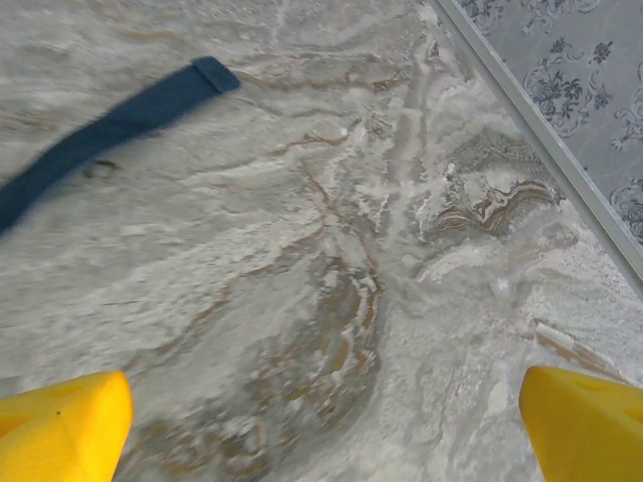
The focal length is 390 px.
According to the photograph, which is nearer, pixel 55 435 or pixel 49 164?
pixel 55 435

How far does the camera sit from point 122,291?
164 millimetres

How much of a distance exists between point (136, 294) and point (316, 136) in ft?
0.394

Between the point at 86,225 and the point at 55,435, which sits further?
the point at 86,225

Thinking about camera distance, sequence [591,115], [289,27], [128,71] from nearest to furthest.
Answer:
[128,71] < [289,27] < [591,115]

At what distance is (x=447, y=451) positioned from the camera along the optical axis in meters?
0.160

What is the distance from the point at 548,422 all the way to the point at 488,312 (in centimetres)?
10.8

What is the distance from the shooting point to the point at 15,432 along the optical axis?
0.215 feet

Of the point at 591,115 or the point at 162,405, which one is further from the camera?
the point at 591,115

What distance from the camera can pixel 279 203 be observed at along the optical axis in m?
0.193

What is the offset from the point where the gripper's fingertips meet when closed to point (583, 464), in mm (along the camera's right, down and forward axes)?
(49, 7, -19)

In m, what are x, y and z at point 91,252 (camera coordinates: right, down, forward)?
(-0.100, 0.005, 0.169)

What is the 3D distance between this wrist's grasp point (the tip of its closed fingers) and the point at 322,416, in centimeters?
7.3

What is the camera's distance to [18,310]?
0.508 feet

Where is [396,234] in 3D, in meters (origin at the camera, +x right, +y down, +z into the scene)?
(0.037, -0.004, 0.197)

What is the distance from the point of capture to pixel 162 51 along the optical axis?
0.718 feet

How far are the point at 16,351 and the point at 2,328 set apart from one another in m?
0.011

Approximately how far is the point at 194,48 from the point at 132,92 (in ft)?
0.152

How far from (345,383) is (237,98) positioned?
0.157 meters

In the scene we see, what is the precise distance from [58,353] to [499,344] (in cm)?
18.8

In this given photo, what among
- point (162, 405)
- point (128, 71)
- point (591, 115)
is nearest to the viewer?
point (162, 405)

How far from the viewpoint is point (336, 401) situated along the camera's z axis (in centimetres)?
16.1

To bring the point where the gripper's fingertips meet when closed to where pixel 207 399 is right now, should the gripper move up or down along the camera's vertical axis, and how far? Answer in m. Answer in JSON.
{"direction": "down", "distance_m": 0.027}

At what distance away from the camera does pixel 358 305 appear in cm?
17.9

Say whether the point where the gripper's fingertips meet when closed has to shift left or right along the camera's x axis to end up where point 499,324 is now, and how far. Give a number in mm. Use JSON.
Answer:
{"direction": "right", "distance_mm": 83}

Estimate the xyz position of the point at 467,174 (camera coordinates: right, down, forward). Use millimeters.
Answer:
(81, -38, 220)

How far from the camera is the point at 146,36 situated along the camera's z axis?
22.1cm
